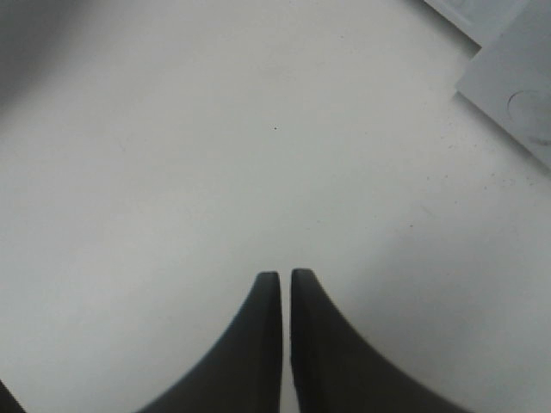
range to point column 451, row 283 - 10.2 inches
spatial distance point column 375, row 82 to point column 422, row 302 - 5.6 inches
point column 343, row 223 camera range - 10.4 inches
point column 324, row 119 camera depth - 10.9 inches
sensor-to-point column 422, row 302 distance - 10.1 inches
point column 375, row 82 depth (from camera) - 11.2 inches
